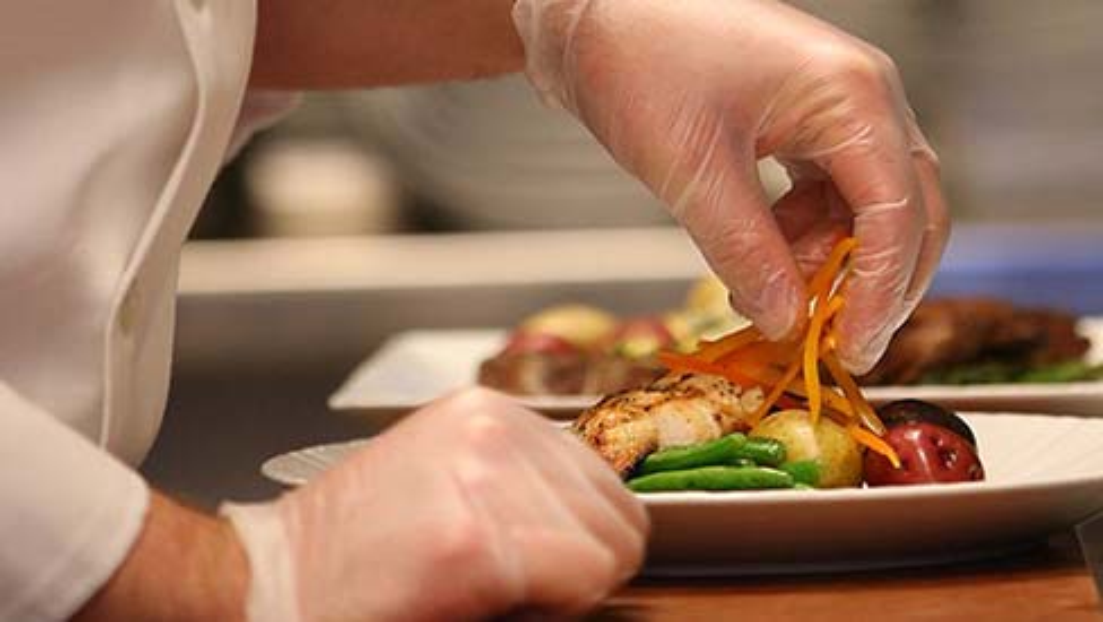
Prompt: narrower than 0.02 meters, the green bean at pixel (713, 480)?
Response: yes

